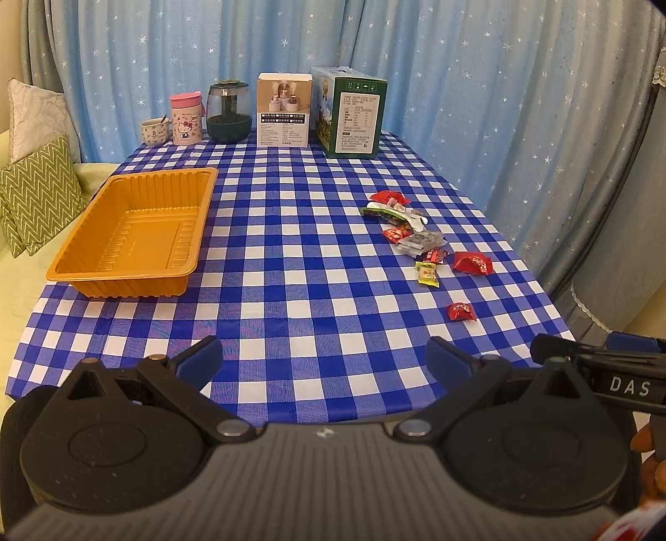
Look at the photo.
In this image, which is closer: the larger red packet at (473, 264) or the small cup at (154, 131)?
The larger red packet.

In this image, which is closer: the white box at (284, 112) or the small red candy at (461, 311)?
The small red candy.

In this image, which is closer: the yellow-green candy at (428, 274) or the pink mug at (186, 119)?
The yellow-green candy.

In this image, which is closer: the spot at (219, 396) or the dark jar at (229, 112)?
The spot at (219, 396).

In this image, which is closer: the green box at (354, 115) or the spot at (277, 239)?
The spot at (277, 239).

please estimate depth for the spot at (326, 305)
37.8 centimetres.

